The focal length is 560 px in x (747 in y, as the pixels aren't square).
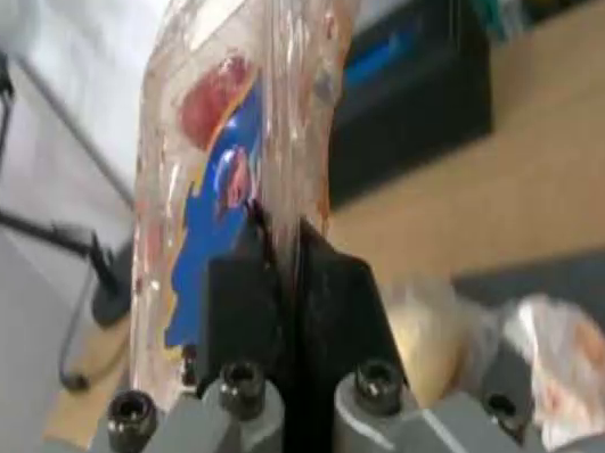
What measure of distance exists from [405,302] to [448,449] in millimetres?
403

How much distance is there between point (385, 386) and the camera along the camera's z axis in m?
0.094

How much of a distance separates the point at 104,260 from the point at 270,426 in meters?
0.932

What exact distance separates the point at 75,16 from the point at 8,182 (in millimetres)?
350

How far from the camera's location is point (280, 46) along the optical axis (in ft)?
0.465

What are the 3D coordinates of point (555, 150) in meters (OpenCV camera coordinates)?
(0.239, -0.055, 0.567)

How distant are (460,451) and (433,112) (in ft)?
1.843

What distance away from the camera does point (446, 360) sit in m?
0.446

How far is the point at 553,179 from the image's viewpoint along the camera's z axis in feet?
1.801

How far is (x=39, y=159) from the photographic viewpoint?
105.5 centimetres

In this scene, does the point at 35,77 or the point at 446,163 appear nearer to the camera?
the point at 446,163

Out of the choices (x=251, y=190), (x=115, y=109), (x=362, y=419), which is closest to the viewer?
(x=362, y=419)

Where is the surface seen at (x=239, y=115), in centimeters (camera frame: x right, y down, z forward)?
(-1.8, -2.3, 15.3)

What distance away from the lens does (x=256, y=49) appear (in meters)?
0.153

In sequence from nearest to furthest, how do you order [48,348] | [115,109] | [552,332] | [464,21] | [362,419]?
[362,419]
[552,332]
[464,21]
[115,109]
[48,348]

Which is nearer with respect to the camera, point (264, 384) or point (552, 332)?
point (264, 384)

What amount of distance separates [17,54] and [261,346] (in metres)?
0.769

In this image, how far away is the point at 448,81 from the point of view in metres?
0.598

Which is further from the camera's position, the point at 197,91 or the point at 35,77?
the point at 35,77

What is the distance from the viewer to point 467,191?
606mm

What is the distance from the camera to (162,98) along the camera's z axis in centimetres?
17.3

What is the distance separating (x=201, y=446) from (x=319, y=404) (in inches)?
1.12

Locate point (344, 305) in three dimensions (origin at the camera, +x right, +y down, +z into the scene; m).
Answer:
(0.008, 0.012, 0.114)
